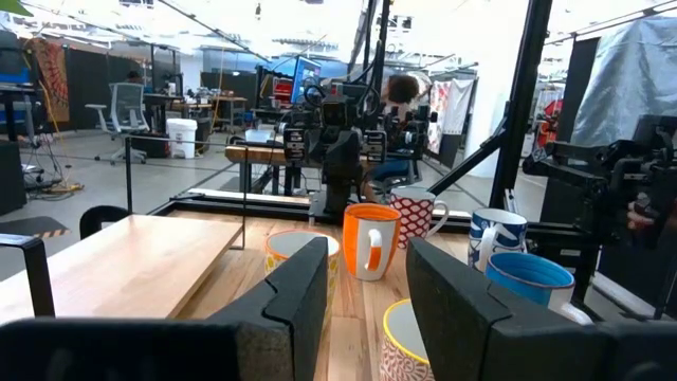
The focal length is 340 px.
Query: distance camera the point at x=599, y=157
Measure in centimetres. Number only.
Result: 71.2
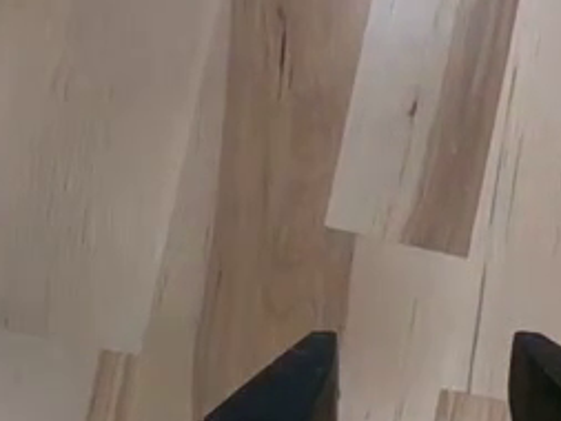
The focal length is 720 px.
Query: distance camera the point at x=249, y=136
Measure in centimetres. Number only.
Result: 21.7
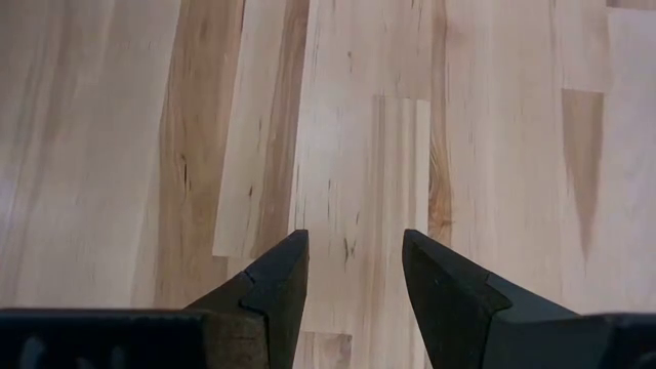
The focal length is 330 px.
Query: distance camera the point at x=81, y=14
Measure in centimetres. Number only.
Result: 22.1
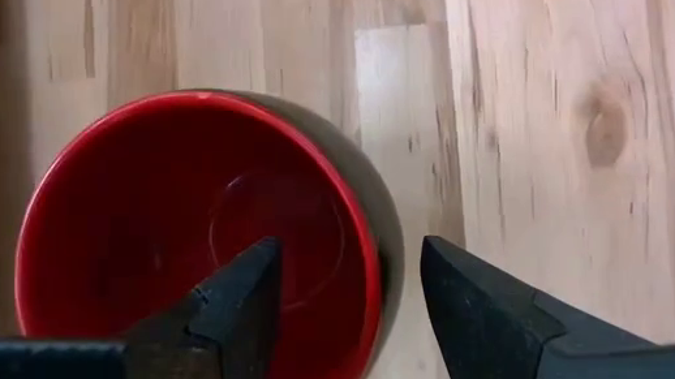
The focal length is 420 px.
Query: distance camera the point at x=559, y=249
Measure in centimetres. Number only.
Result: 19.5
